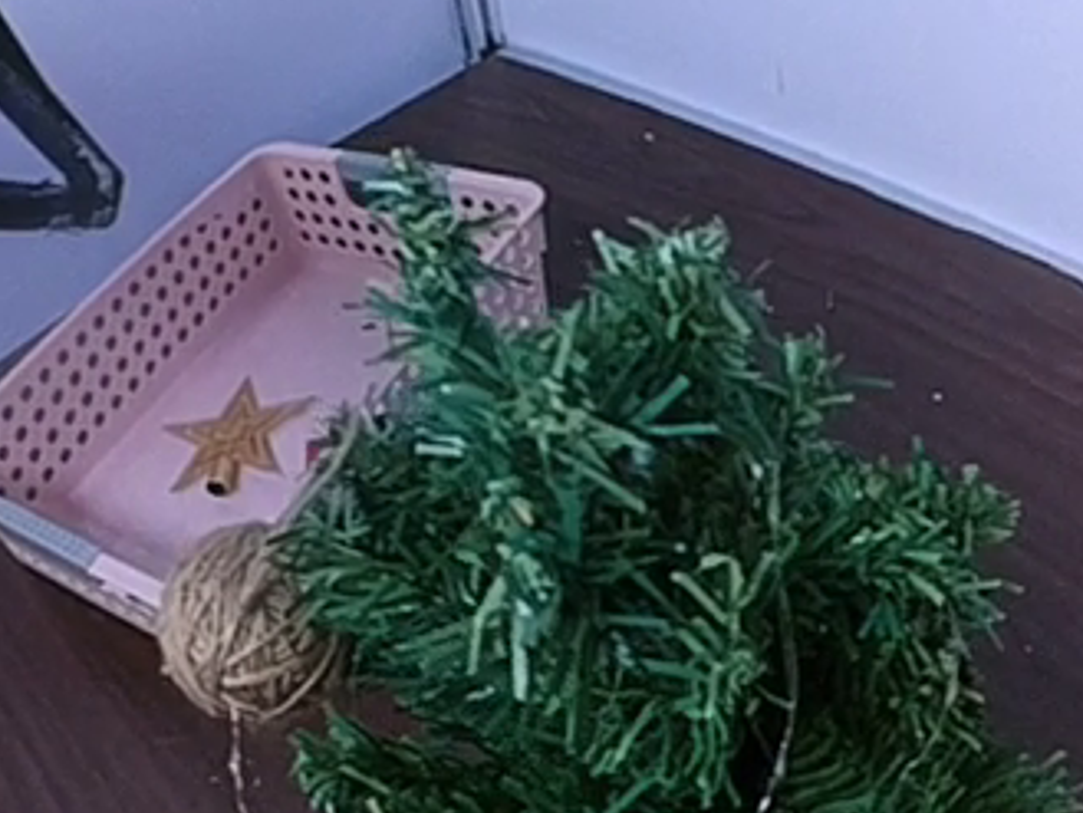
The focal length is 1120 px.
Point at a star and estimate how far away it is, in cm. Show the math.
Position in the image: (232, 439)
Opposite edges: (181, 474), (305, 399)
Apparent size = √((305 - 181)² + (474 - 399)²) = 145 px
Physical size ≈ 8.0 cm
Depth = focal length · physical size / apparent size = 1120 · 8.0 / 145 = 61.8 cm
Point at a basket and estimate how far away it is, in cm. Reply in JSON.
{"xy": [248, 291], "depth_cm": 66.1}
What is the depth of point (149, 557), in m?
0.530
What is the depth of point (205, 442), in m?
0.583
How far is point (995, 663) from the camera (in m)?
0.446
